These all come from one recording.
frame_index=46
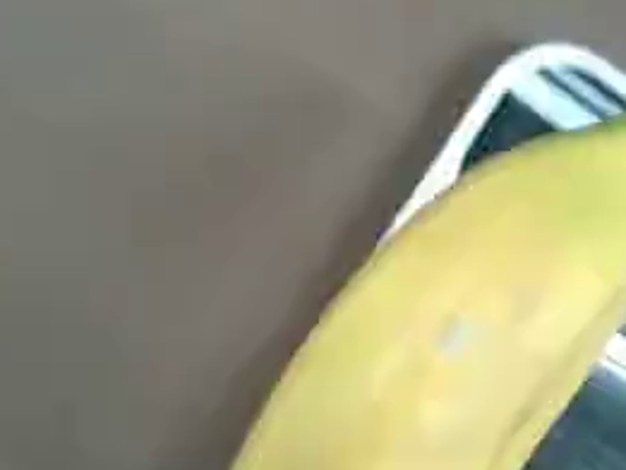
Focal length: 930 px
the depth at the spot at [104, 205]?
Maybe 0.245 meters.
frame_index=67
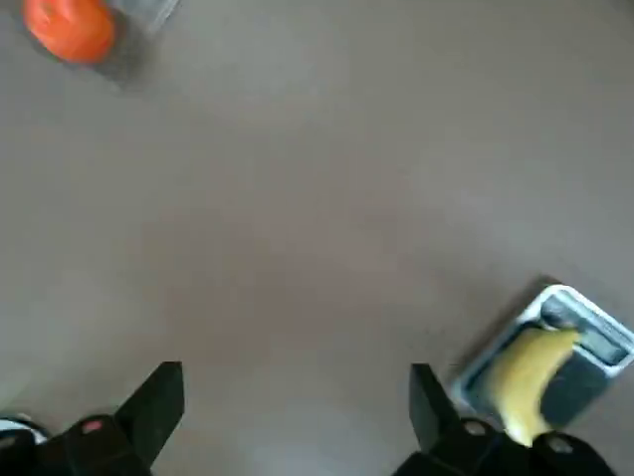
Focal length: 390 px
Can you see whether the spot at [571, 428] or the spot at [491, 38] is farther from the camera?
Looks like the spot at [571, 428].
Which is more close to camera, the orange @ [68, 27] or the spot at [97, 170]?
the orange @ [68, 27]
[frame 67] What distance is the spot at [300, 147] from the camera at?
It's about 0.471 meters away.
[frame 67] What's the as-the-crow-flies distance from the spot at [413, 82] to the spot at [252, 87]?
I get 0.188 meters.
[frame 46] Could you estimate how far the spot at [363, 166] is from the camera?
The depth is 0.246 meters.
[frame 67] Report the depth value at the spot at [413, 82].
The camera is 0.443 meters from the spot at [413, 82].
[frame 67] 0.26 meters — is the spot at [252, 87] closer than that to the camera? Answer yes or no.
no
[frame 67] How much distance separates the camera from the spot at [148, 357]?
0.563 meters, roughly.
